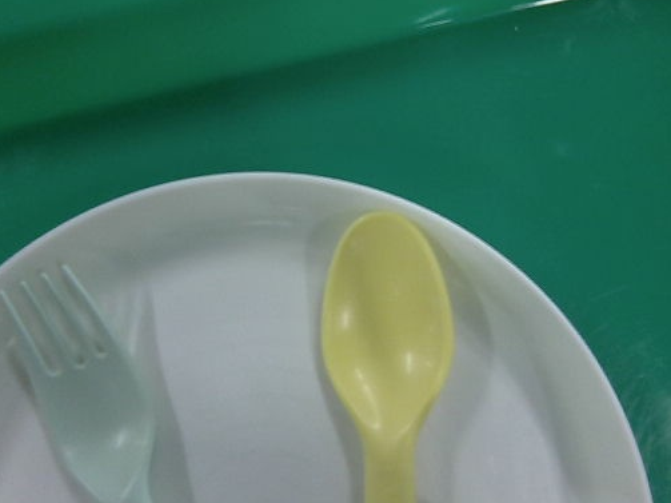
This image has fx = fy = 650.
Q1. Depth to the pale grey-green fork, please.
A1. ~0.174 meters

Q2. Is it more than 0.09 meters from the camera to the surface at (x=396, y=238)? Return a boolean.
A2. True

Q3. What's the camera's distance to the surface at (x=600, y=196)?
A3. ~0.178 meters

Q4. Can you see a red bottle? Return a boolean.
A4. False

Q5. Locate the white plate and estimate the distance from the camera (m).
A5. (x=235, y=307), 0.178 meters

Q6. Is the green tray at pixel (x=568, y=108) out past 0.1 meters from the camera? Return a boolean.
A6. True

